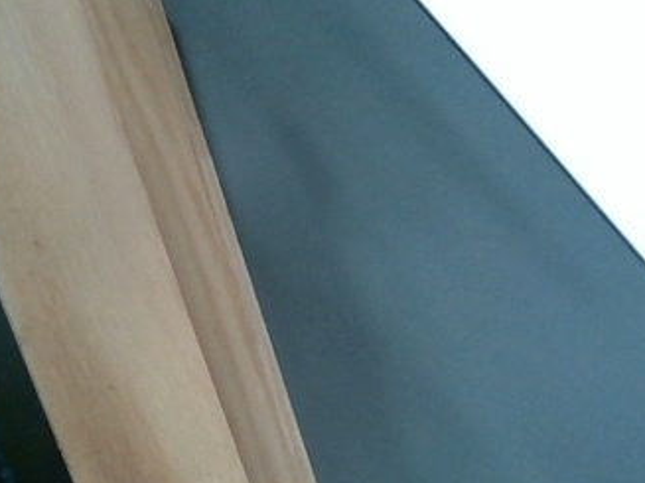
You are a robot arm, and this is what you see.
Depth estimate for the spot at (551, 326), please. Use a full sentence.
The distance between the lens and the spot at (551, 326) is 14.3 in.

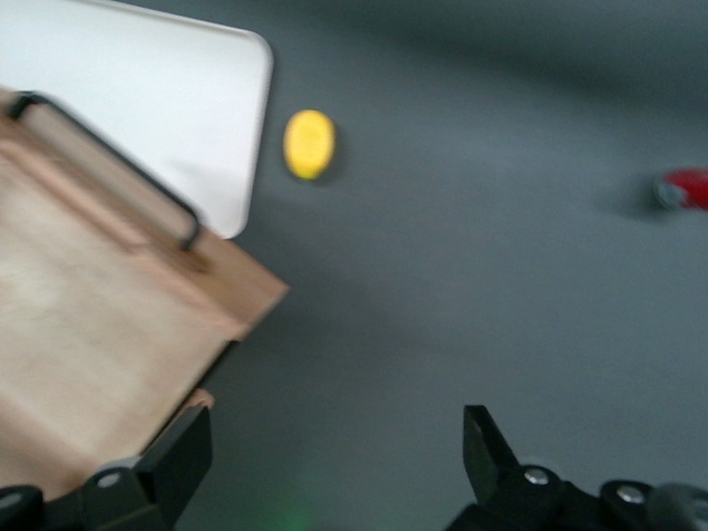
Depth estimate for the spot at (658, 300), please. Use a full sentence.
The distance between the lens and the spot at (658, 300) is 23.0 in.

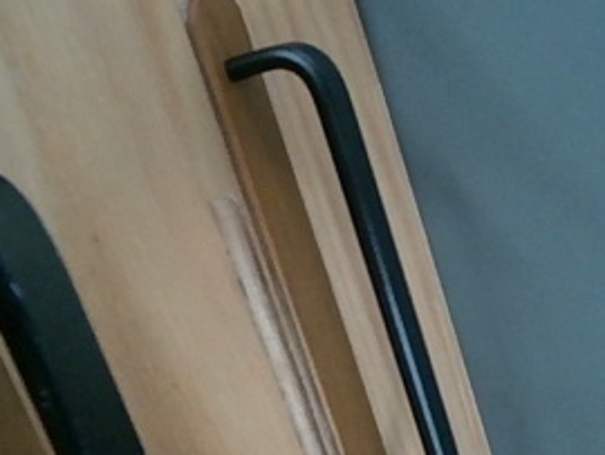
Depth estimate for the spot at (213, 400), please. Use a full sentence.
The distance between the lens and the spot at (213, 400) is 9.0 in.

